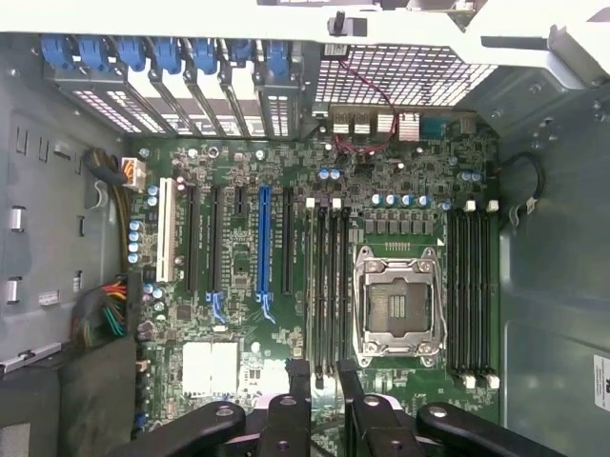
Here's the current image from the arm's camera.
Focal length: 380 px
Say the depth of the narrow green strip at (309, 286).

Approximately 0.32 meters.

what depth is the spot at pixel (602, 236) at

Approximately 0.22 meters.

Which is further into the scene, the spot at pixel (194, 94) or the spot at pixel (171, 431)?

The spot at pixel (194, 94).

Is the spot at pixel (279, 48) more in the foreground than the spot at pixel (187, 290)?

Yes.

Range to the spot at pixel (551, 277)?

Approximately 0.27 meters.

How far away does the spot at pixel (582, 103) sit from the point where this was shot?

Approximately 0.22 meters.

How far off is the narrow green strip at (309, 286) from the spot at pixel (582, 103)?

Approximately 0.23 meters.

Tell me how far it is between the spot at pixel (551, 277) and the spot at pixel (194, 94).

Approximately 0.28 meters.

